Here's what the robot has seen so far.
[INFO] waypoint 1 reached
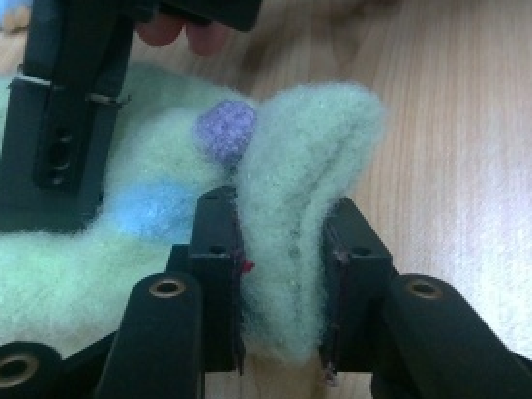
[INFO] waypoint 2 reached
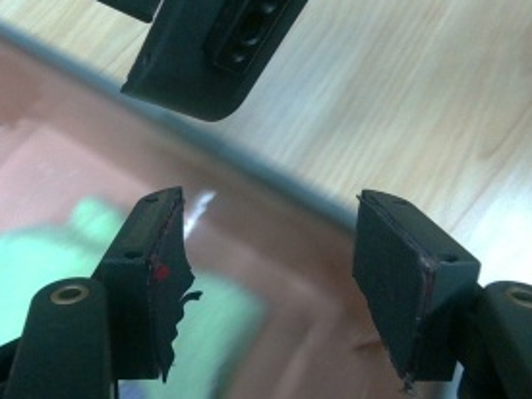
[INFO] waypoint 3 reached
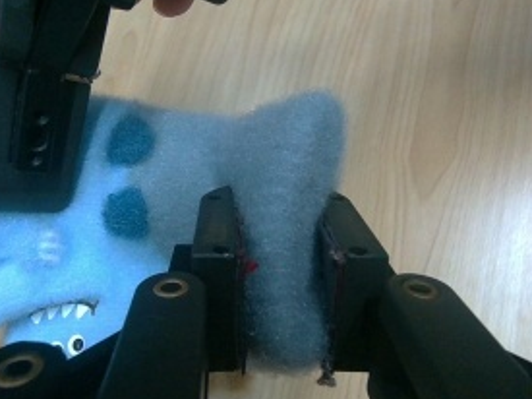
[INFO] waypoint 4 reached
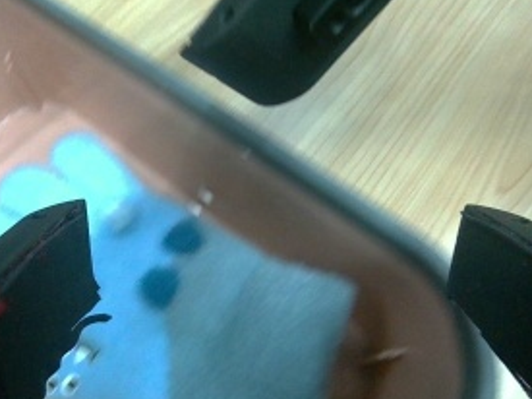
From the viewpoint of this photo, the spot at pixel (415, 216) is 22.1cm away.
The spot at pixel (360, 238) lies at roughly 13.0cm from the camera.
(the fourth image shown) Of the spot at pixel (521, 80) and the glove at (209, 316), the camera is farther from the spot at pixel (521, 80).
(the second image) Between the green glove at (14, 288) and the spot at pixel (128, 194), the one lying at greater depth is the spot at pixel (128, 194).
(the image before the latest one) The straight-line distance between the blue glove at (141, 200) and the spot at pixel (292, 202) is 4.4cm.
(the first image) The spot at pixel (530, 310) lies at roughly 11.0cm from the camera.
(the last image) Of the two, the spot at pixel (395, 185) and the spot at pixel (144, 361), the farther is the spot at pixel (395, 185).
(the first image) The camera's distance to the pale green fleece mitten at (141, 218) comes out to 9.1cm.
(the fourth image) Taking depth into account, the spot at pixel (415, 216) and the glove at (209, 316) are 12.9cm apart.
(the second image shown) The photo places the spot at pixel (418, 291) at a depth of 7.6cm.
